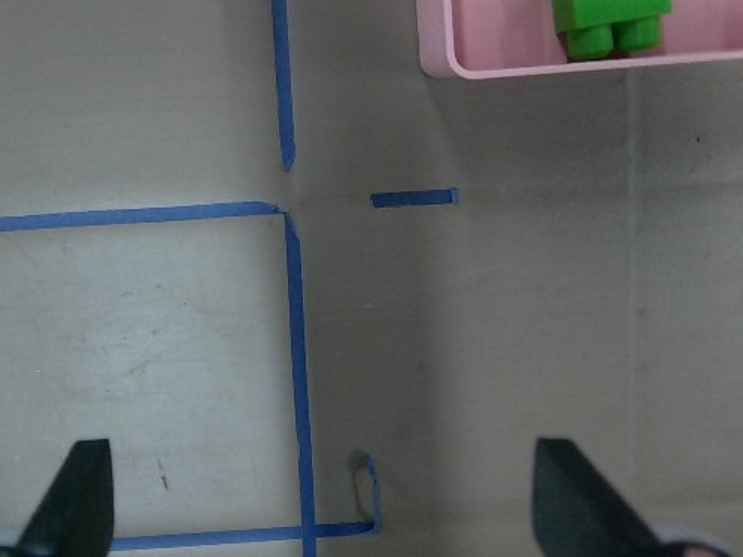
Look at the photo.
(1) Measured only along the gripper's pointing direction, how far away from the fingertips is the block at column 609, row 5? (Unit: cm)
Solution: 29.9 cm
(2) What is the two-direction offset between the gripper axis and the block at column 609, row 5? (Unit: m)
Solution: right 0.198 m, up 0.149 m
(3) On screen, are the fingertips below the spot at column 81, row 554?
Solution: no
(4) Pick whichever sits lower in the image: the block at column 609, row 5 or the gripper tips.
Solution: the gripper tips
